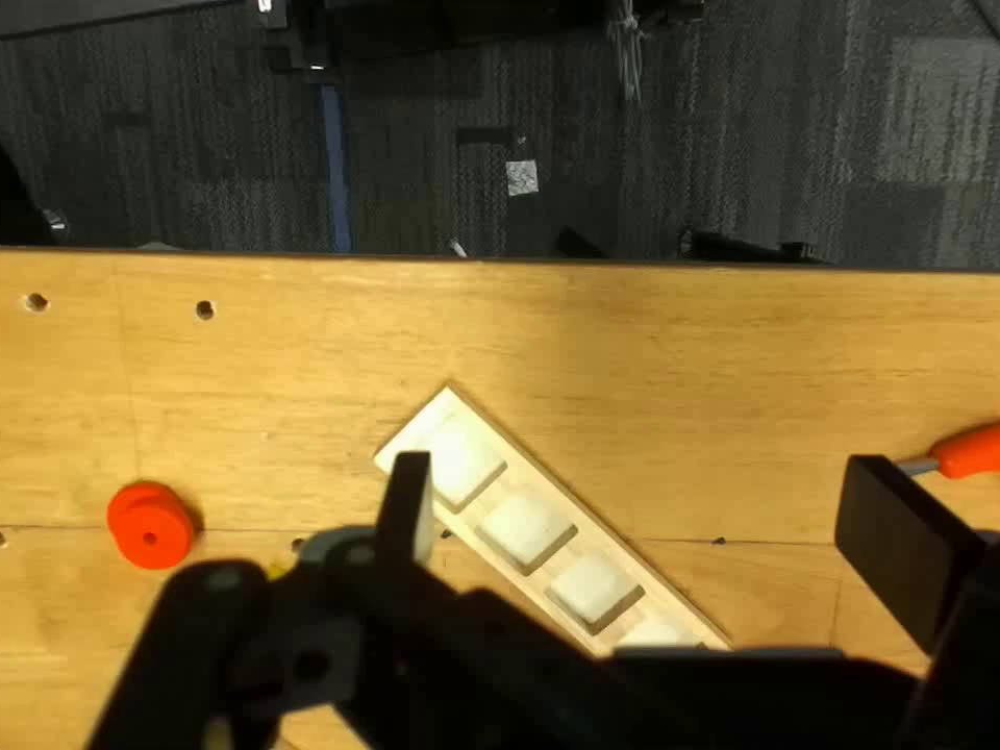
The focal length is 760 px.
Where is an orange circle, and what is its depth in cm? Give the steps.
Pixel: (147, 517)
Opposite edges: (115, 543), (183, 509)
Apparent span = √((183 - 115)² + (543 - 509)²) = 76 px
True span ≈ 3.9 cm
Distance = focal length · true span / apparent span = 760 · 3.9 / 76 = 39.0 cm
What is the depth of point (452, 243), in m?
1.251
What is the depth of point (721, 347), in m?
0.368
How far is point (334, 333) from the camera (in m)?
0.367
